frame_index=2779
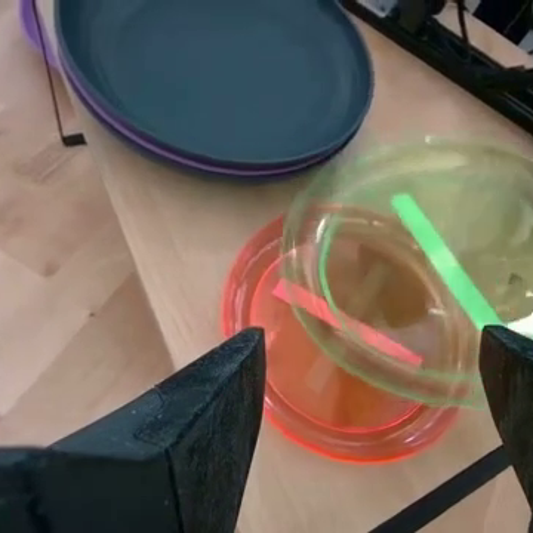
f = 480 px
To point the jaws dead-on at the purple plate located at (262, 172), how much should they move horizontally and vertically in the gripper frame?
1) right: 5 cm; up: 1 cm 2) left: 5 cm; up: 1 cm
2) left: 5 cm; up: 1 cm
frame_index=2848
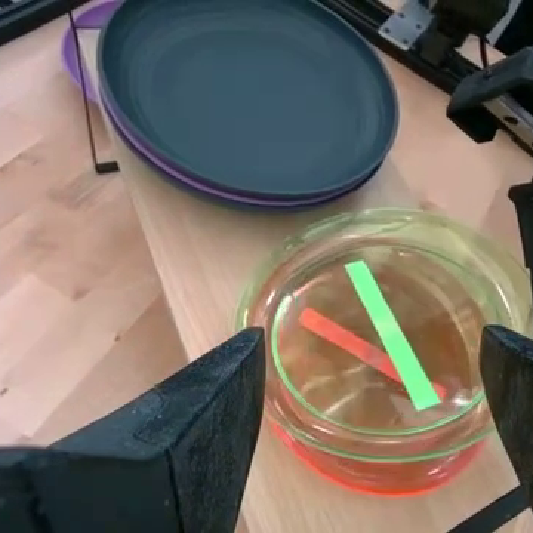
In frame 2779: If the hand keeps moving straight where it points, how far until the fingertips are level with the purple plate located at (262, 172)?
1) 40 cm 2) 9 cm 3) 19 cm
3) 19 cm
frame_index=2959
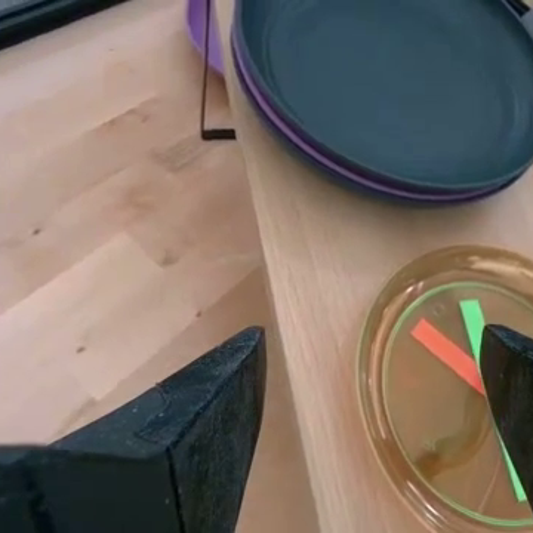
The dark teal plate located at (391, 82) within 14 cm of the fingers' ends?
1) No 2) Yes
1) No
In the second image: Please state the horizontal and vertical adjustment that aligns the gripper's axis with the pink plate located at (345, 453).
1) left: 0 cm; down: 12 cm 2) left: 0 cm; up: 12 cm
1) left: 0 cm; down: 12 cm
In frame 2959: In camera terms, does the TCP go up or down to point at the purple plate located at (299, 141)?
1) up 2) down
1) up
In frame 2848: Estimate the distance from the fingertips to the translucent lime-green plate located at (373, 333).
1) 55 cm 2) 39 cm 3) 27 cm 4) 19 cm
4) 19 cm
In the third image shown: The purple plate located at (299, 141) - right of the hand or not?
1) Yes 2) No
2) No
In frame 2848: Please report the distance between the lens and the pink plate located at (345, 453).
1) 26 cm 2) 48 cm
1) 26 cm
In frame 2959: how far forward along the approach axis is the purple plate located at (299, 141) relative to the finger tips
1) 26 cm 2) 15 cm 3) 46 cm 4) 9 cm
2) 15 cm
